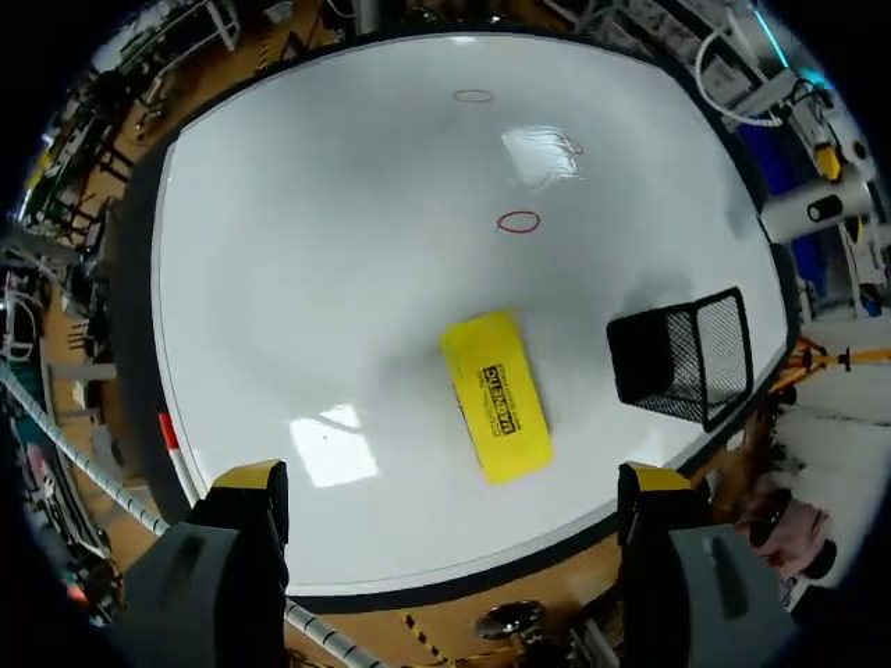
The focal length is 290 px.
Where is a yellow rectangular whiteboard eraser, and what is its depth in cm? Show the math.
Location: (483, 354)
Endpoints: (462, 409), (534, 386)
Size in the image = √((534 − 462)² + (409 − 386)²) = 76 px
Actual size ≈ 4.8 cm
Distance = focal length × actual size ÷ size in the image = 290 × 4.8 ÷ 76 = 18.3 cm
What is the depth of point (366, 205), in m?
0.20
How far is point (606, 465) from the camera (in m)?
0.21
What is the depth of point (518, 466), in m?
0.18
